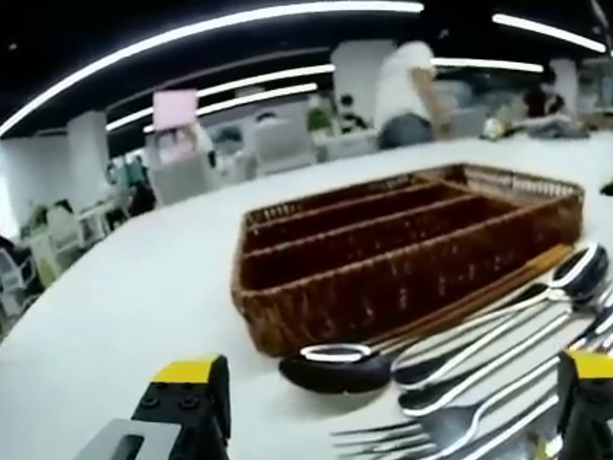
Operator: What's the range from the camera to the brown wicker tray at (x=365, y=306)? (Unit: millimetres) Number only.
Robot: 203
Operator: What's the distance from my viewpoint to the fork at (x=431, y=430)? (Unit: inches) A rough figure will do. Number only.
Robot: 5
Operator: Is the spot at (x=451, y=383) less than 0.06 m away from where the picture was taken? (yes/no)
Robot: no
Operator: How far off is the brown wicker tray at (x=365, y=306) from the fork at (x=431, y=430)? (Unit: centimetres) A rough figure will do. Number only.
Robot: 10
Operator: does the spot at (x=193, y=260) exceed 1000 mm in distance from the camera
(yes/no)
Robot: no
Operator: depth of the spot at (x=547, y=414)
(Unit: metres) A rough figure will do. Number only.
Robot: 0.09
